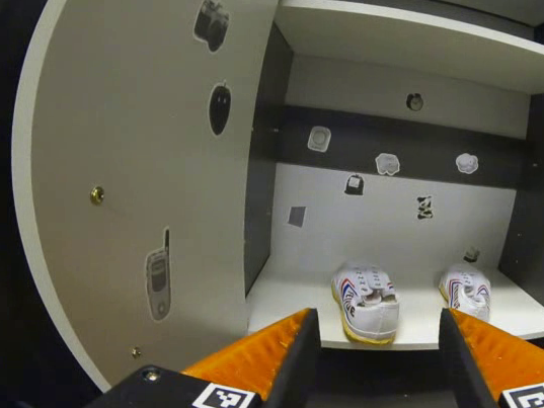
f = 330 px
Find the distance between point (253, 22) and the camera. about 0.239 meters
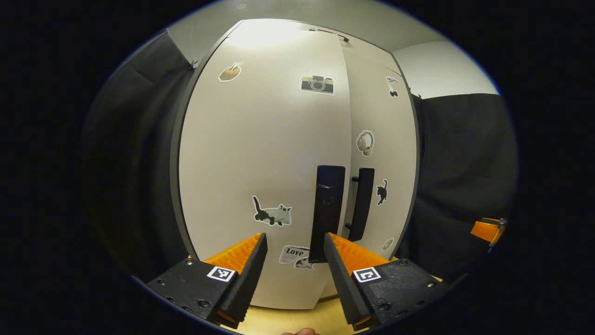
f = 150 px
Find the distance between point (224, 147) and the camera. about 0.147 meters
